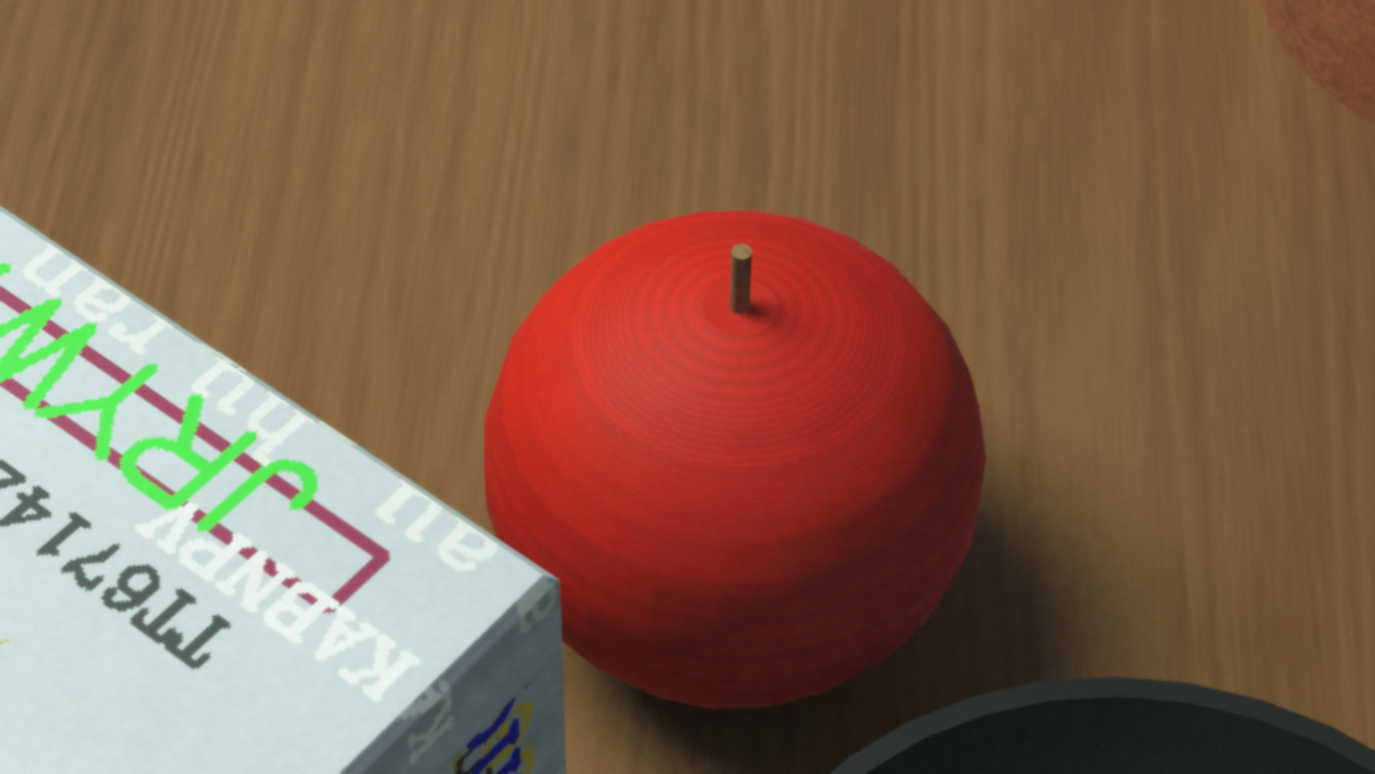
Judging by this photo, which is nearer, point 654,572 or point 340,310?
point 654,572

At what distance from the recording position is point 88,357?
212 mm

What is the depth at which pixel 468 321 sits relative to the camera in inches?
17.58

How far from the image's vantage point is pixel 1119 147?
47.1cm

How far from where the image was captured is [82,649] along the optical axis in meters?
0.20

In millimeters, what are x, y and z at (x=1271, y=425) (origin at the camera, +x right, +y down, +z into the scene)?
(86, 6, 436)

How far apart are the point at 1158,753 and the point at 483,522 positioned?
0.340ft

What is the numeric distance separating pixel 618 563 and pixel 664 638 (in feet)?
0.04

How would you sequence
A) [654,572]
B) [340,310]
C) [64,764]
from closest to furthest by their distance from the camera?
[64,764]
[654,572]
[340,310]

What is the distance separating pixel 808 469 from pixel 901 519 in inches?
0.58

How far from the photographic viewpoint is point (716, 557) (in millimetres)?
361

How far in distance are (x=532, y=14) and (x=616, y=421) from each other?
0.14 meters

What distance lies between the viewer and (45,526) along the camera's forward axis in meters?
0.20

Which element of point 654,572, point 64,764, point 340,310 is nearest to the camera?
point 64,764

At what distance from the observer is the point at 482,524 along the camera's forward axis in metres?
0.42

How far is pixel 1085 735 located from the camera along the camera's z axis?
0.38 meters

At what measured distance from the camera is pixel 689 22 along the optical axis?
0.49m

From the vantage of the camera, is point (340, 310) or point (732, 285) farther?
point (340, 310)

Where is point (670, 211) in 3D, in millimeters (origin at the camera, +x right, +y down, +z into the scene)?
(-3, -27, 461)

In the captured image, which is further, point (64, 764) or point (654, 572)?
point (654, 572)

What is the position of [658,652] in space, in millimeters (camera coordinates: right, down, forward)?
(-4, 33, 372)

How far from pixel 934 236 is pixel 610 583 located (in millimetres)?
114
